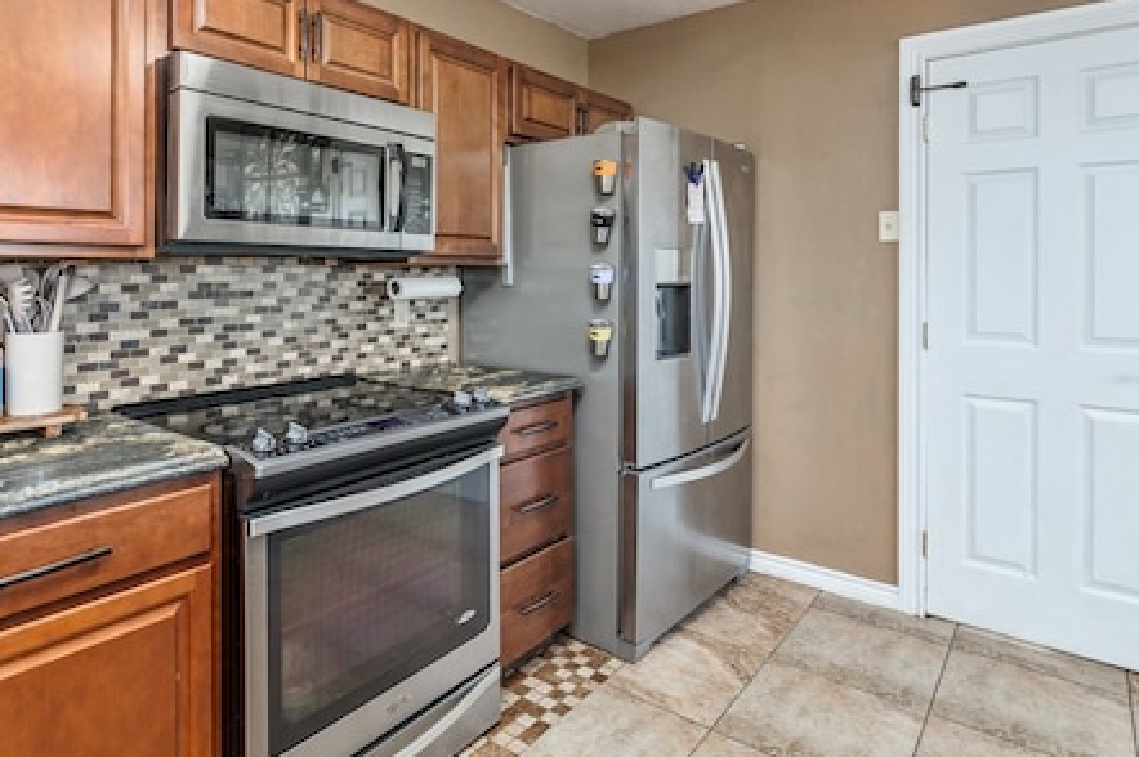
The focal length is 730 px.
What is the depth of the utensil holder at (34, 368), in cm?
161.9
